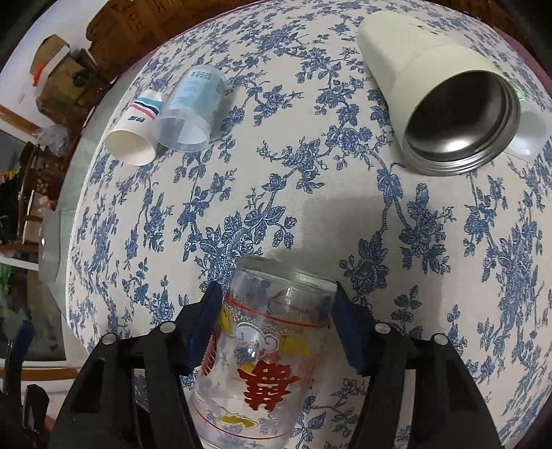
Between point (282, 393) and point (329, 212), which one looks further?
point (329, 212)

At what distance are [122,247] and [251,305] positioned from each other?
8.33 inches

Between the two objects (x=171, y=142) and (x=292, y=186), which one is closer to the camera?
(x=292, y=186)

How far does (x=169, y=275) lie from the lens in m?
0.171

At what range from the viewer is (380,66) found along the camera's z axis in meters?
0.094

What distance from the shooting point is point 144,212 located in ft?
0.661

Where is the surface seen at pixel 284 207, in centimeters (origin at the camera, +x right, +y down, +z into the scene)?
(0.7, -1.7, 14.8)

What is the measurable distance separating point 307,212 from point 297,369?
3.81 inches

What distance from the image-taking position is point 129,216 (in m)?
0.212

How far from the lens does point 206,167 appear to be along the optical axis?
182 mm

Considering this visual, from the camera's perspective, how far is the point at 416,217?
0.381 ft

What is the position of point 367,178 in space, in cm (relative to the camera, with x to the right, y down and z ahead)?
(6.3, -3.7, 13.2)

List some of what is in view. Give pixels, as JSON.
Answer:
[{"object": "clear printed glass cup", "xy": [266, 359]}, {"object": "cream steel tumbler", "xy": [445, 104]}]

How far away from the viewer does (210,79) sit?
15.9 cm

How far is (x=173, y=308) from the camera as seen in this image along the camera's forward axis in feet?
0.532

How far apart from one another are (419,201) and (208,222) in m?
0.158

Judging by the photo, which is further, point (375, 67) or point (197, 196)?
point (197, 196)

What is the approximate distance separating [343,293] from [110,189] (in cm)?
33.8
